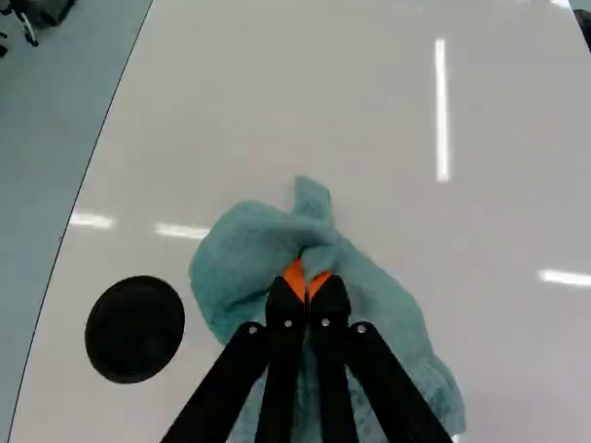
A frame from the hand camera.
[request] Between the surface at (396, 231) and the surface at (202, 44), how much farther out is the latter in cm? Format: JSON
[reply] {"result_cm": 8.1}
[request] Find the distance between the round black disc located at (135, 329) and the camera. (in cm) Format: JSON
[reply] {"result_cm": 20.5}
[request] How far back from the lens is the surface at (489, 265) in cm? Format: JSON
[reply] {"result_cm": 20.5}
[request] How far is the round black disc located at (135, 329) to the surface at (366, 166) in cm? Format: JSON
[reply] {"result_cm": 26.6}
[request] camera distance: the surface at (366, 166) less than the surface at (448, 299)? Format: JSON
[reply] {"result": false}
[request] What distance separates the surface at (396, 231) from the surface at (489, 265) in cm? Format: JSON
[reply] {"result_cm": 9.0}
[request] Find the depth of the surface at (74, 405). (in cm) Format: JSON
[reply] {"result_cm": 19.0}
